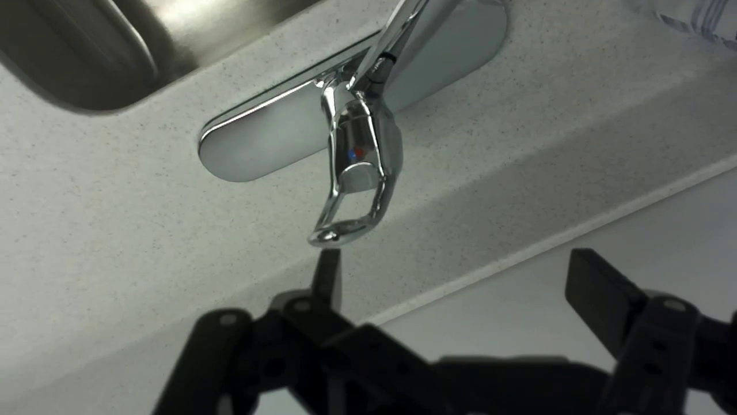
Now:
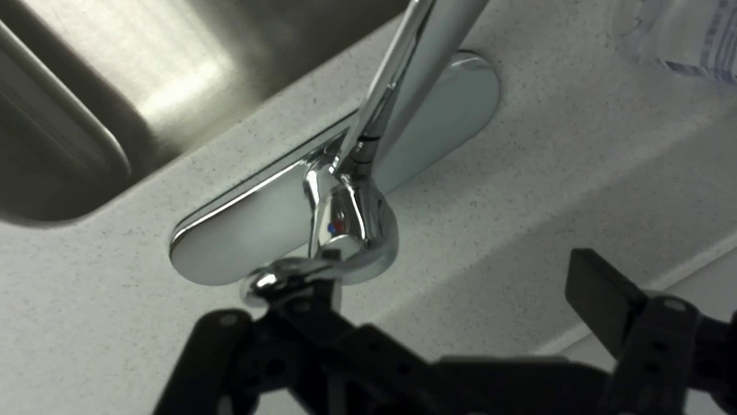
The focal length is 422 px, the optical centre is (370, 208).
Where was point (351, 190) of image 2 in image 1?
[365, 106]
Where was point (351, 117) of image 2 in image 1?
[369, 40]
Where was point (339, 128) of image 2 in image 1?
[357, 49]
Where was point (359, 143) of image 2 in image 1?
[377, 62]
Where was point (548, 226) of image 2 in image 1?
[533, 159]
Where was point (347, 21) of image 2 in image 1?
out of view
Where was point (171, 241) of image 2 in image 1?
[200, 138]
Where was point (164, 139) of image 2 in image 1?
[188, 45]
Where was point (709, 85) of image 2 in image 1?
[701, 41]
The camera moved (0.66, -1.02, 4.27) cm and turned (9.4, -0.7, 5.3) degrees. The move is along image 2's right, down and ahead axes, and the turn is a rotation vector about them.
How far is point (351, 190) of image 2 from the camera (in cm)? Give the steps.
Match in image 1: (365, 106)
Lens distortion: small
With the camera's turn undone = (365, 106) rotated by (-9.4, 0.7, -5.3) degrees = (364, 178)
Parallax in x = 364 - 351 = 13 px
Pixels from centre = 364 - 370 = -6 px
Depth = (focal length * move right - pixels from centre * move ahead) / parallax = (422 * 0.66 - (-6) * 4.27) / 13 = (278.52 - (-25.62)) / 13 = 304.14 / 13 = 23.4 cm
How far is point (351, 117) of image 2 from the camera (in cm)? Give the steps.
Match in image 1: (369, 40)
Lens distortion: small
With the camera's turn undone = (369, 40) rotated by (-9.4, 0.7, -5.3) degrees = (362, 116)
Parallax in x = 362 - 351 = 11 px
Pixels from centre = 362 - 370 = -8 px
Depth = (focal length * move right - pixels from centre * move ahead) / parallax = (422 * 0.66 - (-8) * 4.27) / 11 = (278.52 - (-34.16)) / 11 = 312.68 / 11 = 28.4 cm
